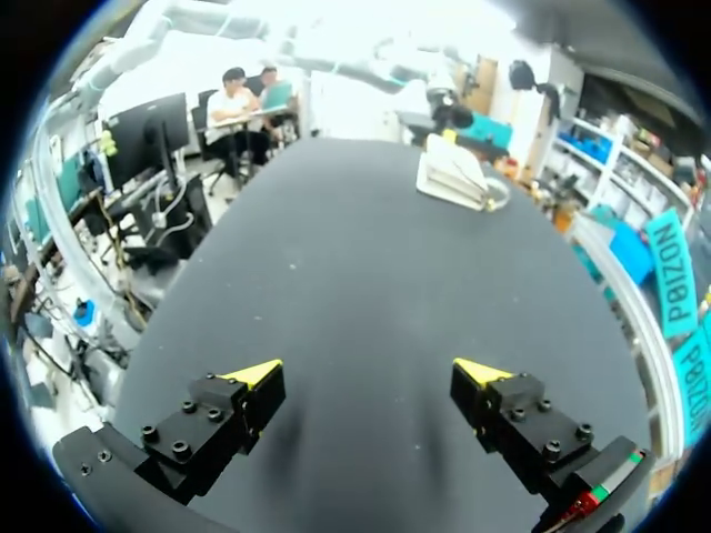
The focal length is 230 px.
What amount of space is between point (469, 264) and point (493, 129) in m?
1.369

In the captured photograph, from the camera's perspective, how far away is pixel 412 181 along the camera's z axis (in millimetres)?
462

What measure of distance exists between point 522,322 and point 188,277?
1.304 ft

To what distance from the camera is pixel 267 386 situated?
0.296 feet

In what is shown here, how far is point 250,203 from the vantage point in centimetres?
34.6

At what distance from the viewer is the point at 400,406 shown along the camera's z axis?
16.0cm

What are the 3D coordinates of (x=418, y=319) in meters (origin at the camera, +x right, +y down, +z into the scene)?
(0.049, 0.041, 0.221)

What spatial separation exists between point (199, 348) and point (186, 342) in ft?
0.061

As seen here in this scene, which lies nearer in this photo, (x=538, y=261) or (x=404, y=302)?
(x=404, y=302)

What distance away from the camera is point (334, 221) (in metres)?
0.322

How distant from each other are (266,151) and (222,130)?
1.823 ft

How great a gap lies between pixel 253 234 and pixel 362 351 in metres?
0.212

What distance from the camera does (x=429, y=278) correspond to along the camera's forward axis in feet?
0.860

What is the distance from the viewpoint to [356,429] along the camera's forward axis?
14.5 cm

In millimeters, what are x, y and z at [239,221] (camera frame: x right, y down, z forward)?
(-190, -82, 308)

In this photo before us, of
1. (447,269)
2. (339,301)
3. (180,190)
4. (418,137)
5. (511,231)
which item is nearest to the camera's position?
(339,301)

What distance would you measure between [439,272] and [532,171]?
12.066 ft

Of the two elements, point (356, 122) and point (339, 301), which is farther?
point (356, 122)

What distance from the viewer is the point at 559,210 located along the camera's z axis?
1554 mm

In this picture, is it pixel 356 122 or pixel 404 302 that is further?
pixel 356 122

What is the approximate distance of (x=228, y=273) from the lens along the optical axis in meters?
0.235

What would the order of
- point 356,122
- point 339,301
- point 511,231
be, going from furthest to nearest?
1. point 356,122
2. point 511,231
3. point 339,301

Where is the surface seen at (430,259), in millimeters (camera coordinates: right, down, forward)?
(78, -21, 286)
